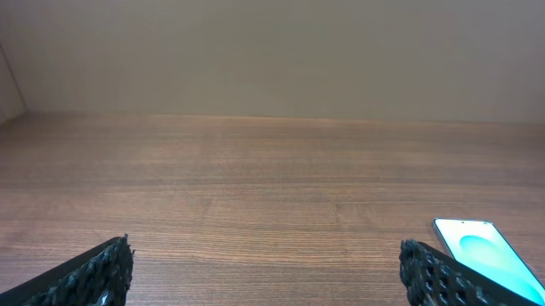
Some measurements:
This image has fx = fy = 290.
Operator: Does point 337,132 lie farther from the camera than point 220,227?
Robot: yes
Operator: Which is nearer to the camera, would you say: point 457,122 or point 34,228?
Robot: point 34,228
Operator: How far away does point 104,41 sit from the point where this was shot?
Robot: 56.1 centimetres
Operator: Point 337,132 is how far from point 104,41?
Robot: 49.3 centimetres
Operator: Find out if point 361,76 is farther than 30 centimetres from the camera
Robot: yes
